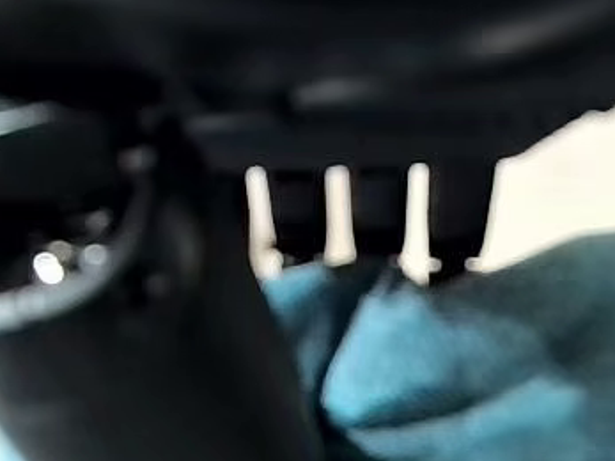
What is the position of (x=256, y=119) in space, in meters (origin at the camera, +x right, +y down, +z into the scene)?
(-0.006, -0.012, 0.063)

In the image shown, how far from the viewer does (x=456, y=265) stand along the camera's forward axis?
122 mm

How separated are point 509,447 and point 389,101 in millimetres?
69

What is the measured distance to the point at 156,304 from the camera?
0.194 ft

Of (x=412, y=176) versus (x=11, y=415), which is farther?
(x=412, y=176)

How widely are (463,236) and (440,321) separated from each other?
0.083ft

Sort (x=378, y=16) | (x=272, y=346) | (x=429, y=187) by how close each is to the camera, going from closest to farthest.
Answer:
(x=378, y=16)
(x=272, y=346)
(x=429, y=187)

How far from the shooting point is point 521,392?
9.4 centimetres

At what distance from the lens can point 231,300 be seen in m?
0.066

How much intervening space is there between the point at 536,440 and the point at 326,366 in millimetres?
42

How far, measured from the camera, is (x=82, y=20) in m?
0.053

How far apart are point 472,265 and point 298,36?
0.085 meters

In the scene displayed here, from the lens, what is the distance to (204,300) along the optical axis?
0.062 metres

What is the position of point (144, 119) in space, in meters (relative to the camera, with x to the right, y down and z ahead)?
(-0.018, -0.012, 0.062)

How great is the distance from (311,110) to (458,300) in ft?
0.196

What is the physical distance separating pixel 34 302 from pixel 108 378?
0.036 feet

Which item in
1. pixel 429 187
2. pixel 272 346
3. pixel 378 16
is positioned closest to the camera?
pixel 378 16

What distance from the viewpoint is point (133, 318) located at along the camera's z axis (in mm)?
58

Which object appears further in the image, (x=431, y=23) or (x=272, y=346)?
(x=272, y=346)

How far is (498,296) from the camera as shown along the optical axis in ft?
0.347

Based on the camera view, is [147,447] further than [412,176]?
No

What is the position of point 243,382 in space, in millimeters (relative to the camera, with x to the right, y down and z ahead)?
(-8, 19, 67)

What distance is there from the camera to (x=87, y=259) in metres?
0.064
